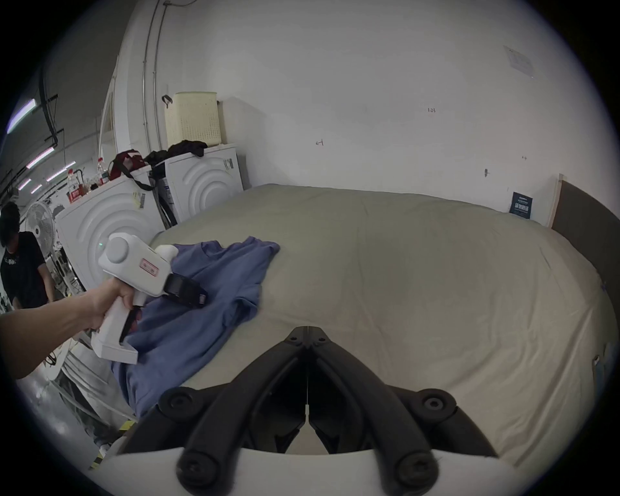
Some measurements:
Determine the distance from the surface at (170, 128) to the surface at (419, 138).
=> Straight line: 1557 millimetres.
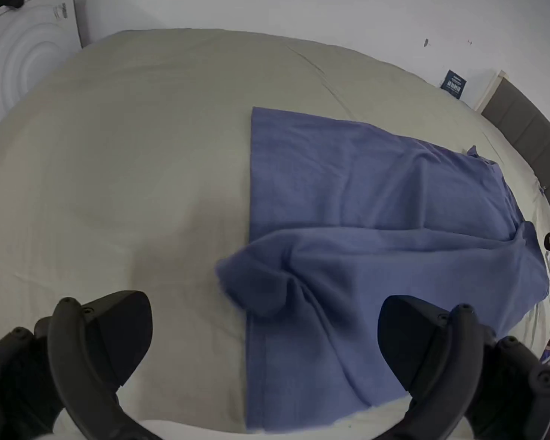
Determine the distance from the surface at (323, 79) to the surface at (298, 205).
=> Straight line: 323 millimetres.
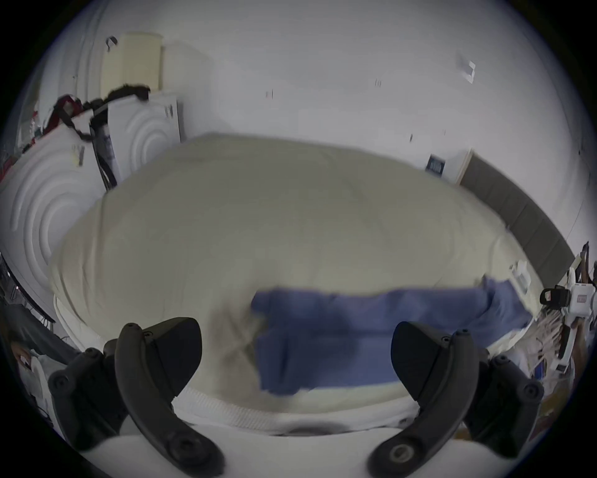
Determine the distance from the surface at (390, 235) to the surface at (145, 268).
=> Straight line: 507 millimetres.
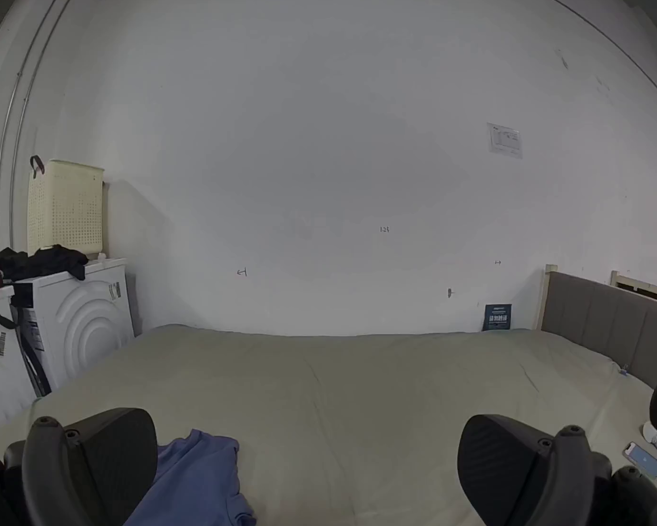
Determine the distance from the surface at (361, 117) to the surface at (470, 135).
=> Straight line: 539 millimetres.
